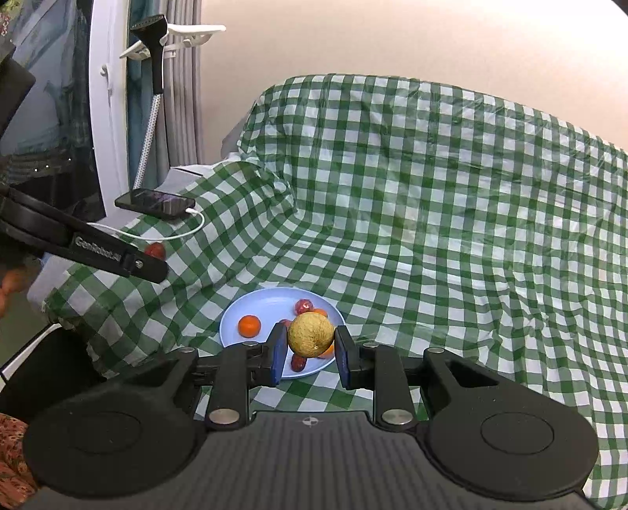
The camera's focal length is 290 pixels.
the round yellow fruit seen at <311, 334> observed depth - 134 mm.
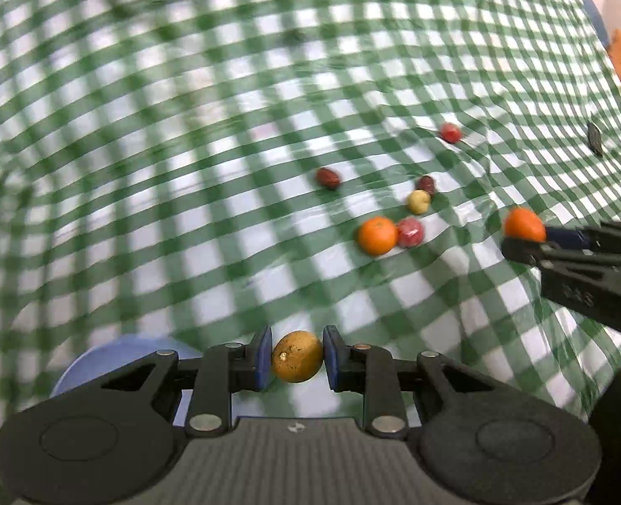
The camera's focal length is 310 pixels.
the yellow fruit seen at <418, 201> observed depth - 333 mm.
